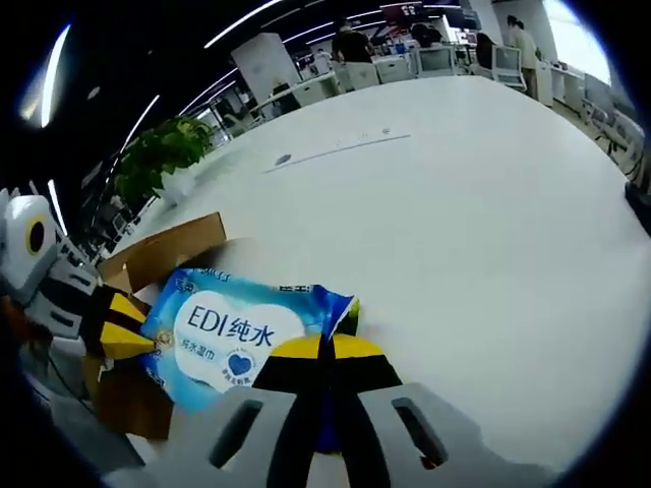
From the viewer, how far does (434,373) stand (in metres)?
0.10

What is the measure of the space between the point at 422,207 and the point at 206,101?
6.67 m

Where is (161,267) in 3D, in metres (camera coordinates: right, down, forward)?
(-0.166, 0.028, 0.168)

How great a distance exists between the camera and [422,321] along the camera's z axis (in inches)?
5.03

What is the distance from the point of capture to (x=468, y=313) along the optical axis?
11.6cm

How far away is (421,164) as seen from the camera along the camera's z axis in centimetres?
23.9

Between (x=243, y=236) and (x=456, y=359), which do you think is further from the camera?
(x=243, y=236)

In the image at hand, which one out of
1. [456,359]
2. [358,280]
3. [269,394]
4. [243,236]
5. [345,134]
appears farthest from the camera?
[345,134]

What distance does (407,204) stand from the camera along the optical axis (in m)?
0.20

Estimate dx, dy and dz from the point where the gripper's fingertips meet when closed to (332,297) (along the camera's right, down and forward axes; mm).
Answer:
(-8, -20, 3)

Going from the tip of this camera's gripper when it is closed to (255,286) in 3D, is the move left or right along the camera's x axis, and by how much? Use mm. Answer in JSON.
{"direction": "left", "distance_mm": 62}

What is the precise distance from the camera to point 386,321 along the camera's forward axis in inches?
5.45

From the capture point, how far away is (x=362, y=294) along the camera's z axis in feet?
0.53

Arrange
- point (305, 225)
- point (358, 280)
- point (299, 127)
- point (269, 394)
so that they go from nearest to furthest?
point (269, 394), point (358, 280), point (305, 225), point (299, 127)

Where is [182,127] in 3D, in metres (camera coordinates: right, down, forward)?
(-0.457, -0.357, 0.497)

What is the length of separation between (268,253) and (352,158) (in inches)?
7.56

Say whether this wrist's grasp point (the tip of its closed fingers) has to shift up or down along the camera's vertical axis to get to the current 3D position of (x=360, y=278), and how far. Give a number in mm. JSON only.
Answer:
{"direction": "up", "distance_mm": 25}

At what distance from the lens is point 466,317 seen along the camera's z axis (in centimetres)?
11.5

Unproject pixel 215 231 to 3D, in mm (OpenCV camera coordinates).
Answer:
(-143, -11, 250)

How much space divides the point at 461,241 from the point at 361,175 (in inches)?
6.21

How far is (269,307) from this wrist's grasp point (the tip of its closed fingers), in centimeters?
5.2

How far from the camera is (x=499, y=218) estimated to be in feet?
0.49

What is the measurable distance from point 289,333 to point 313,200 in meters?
0.18

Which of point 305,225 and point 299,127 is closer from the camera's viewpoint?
point 305,225

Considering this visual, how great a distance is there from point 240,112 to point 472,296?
20.478 feet

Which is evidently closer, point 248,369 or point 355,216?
point 248,369

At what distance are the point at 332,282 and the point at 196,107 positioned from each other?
6782 millimetres
